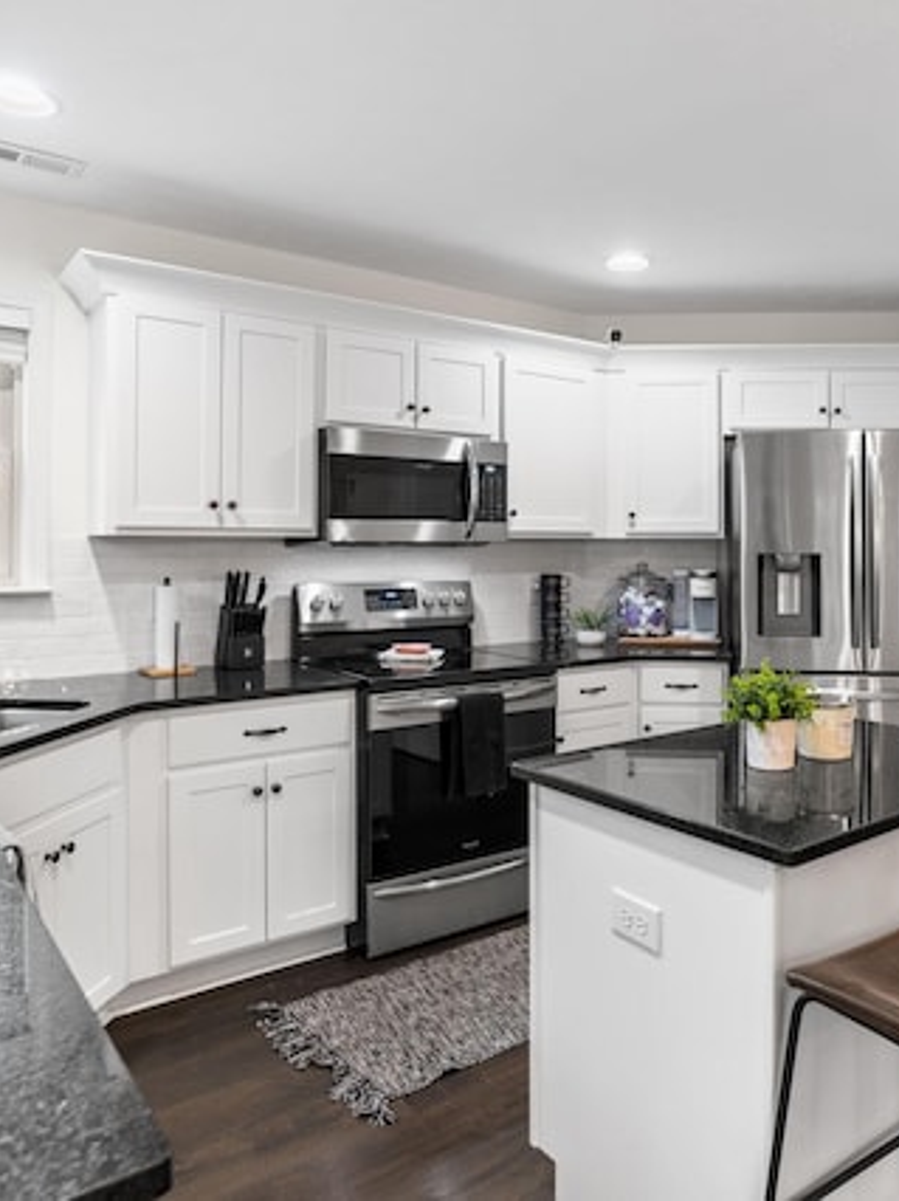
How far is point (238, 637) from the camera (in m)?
3.438
